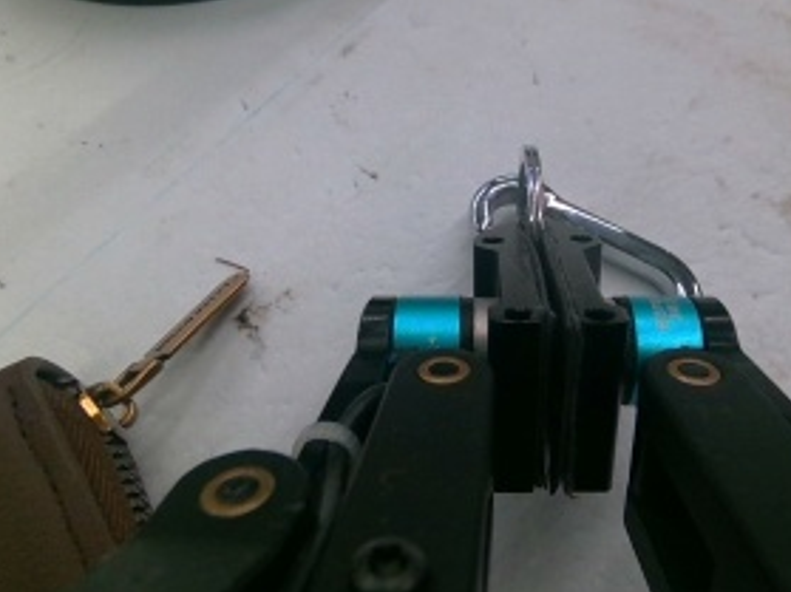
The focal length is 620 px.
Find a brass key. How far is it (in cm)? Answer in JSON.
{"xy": [111, 395], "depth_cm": 10.4}
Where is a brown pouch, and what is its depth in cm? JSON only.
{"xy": [9, 499], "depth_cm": 8.4}
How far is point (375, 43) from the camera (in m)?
0.16
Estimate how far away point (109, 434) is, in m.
0.10
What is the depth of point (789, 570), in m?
0.05
